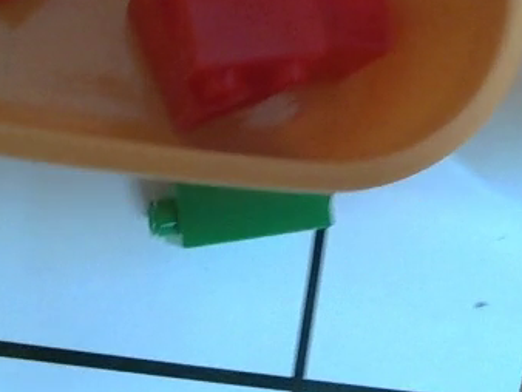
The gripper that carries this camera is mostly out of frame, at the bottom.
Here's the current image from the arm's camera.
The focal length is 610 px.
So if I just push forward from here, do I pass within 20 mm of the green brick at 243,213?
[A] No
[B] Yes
B
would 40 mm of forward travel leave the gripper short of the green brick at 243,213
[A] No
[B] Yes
B
